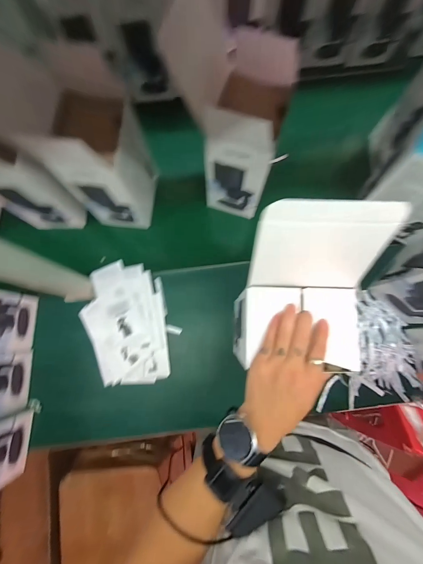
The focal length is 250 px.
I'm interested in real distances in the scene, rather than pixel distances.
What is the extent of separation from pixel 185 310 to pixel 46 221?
0.39m

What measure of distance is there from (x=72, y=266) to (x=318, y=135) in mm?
1149

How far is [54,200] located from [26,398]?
1.394 feet

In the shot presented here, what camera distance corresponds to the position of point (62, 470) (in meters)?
0.82

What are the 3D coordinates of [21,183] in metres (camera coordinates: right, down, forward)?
(-0.337, -0.174, 0.448)

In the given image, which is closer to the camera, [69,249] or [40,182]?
[40,182]

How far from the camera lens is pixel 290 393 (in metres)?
0.29

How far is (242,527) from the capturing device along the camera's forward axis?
285mm

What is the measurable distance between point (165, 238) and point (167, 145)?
0.25 m

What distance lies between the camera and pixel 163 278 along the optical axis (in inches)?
23.16

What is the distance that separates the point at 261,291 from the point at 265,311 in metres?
0.03

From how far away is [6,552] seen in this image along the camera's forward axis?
667 millimetres

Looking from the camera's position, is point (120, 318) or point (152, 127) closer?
point (120, 318)

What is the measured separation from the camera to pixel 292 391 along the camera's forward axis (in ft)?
0.97

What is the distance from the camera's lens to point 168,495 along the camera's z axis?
1.020ft

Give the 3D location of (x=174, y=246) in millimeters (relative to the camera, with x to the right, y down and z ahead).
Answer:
(-115, -110, 789)

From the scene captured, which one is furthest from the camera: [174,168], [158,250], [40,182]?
[158,250]

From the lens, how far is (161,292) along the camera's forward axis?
587mm

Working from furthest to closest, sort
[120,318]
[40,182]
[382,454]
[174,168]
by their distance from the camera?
[382,454], [174,168], [120,318], [40,182]

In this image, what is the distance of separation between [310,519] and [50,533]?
0.93 meters

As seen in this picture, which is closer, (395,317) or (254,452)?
(254,452)

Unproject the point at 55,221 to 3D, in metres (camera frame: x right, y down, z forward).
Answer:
(-0.367, -0.142, 0.595)

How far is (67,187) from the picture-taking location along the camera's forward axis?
471 millimetres
